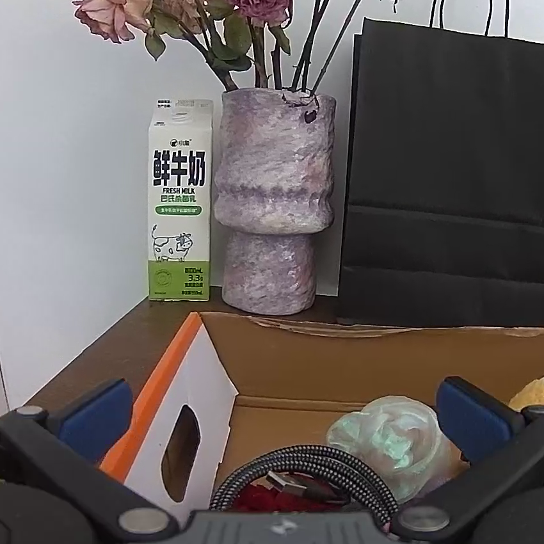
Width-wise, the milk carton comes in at 70 mm.
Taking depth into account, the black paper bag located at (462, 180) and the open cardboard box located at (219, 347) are 302 mm apart.
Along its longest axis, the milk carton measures 233 mm.
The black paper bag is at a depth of 464 mm.
